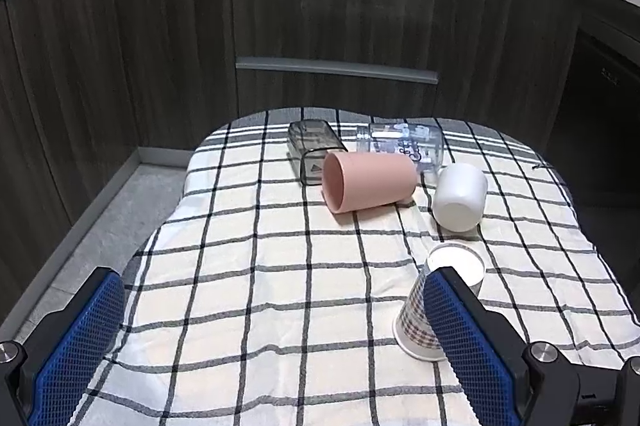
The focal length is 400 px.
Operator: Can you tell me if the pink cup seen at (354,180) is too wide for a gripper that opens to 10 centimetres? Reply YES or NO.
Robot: NO
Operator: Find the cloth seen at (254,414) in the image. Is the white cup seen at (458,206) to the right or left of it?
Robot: right
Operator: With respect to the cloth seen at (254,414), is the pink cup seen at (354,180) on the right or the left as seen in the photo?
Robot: right
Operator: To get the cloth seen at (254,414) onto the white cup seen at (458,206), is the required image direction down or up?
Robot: up
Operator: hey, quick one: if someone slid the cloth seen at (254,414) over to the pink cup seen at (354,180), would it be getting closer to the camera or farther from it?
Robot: farther
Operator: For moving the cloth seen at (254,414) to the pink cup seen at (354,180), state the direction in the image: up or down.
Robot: up
